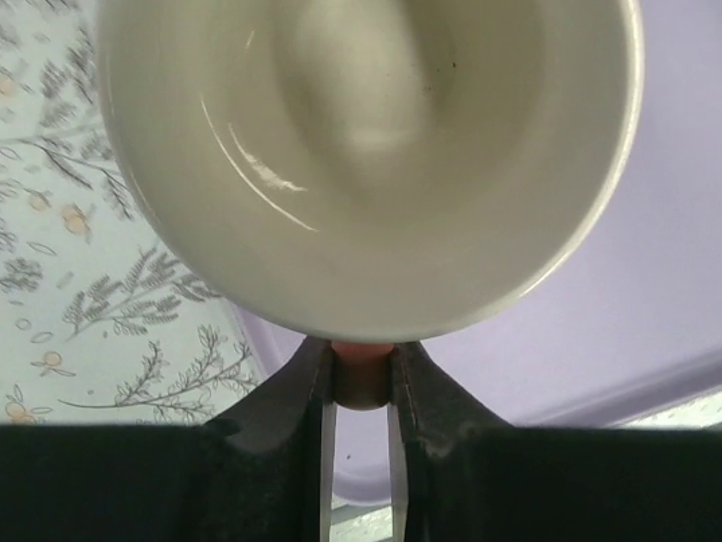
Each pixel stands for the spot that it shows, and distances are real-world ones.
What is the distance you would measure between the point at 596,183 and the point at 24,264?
10.72 inches

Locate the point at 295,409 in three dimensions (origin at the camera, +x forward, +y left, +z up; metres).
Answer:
(0.084, 0.010, -0.022)

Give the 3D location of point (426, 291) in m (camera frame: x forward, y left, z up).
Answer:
(0.090, -0.011, -0.003)

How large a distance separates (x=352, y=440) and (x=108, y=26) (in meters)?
0.247

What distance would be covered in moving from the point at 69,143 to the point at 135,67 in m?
0.203

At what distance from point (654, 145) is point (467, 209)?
0.201 m

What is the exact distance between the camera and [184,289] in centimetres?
26.5

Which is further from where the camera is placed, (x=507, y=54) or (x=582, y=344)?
(x=582, y=344)

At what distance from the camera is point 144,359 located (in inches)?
10.77

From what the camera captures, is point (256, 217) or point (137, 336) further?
point (137, 336)

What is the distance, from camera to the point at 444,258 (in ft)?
0.305

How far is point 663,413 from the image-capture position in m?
0.283

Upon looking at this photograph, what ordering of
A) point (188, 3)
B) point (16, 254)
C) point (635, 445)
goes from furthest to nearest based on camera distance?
point (16, 254) → point (188, 3) → point (635, 445)

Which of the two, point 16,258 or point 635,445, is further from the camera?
point 16,258

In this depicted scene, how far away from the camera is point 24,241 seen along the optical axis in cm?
25.8

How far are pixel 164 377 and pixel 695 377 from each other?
0.283 meters

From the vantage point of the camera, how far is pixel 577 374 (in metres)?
0.275

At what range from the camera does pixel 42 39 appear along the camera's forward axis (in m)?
0.237

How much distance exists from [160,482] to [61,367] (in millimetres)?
284

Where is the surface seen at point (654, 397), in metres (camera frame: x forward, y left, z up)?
(0.276, -0.158, -0.068)

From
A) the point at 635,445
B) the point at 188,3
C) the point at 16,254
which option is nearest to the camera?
the point at 635,445

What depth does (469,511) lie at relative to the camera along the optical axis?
0.140 ft

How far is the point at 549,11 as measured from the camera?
0.081 metres
